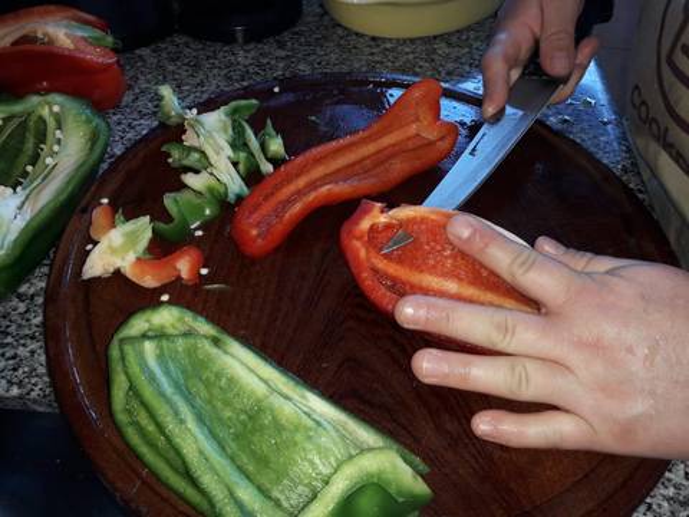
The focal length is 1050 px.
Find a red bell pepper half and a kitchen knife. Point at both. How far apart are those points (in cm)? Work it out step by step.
Red bell pepper half: at (346, 168), depth ≈ 51.7 cm
Kitchen knife: at (488, 147), depth ≈ 51.9 cm
Difference across the image ≈ 7.1 cm
Depth difference = 51.9 − 51.7 = 0.2 cm
Straight-line distance = √(difference across the image² + depth difference²) = √(7.1² + 0.2²) = 7.1 cm
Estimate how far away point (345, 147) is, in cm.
52.0
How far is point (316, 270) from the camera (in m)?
0.49
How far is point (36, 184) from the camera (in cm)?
50.7
